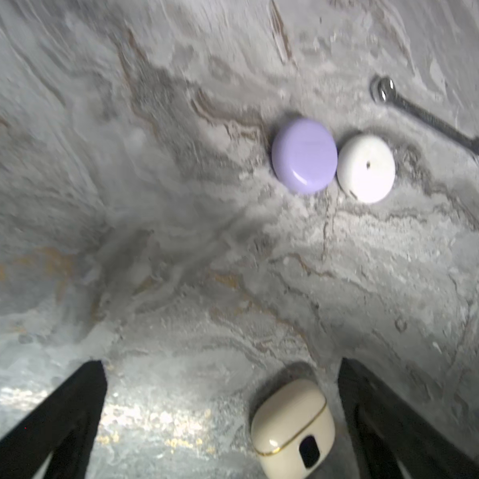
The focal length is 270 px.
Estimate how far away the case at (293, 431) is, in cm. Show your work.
Real size ≈ 5.5 cm
Opposite edges: (253, 448), (332, 416)
Size in pixels = √((332 - 253)² + (448 - 416)²) = 85 px
Distance = focal length × real size / size in pixels = 270 × 5.5 / 85 = 17.5 cm
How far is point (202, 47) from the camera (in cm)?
18.0
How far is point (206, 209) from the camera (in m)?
0.172
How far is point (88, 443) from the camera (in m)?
0.088
